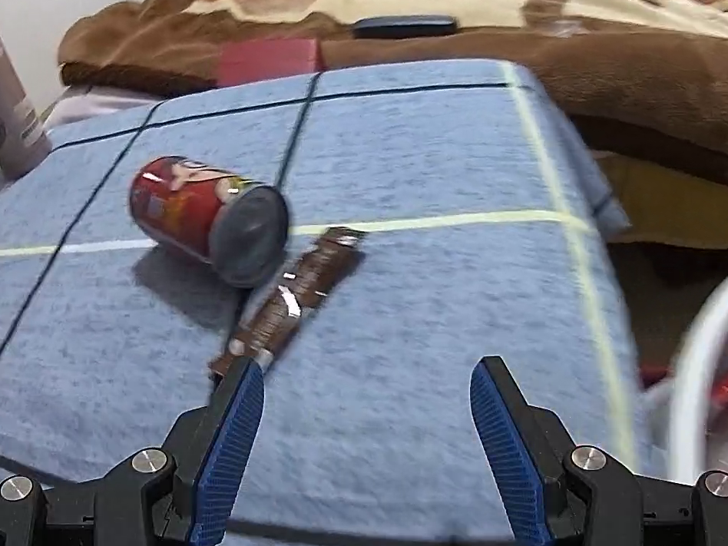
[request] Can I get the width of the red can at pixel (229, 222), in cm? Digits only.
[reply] 4.3
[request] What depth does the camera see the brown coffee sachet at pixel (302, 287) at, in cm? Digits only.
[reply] 21.4
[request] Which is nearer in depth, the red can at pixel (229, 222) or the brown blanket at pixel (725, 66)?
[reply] red can
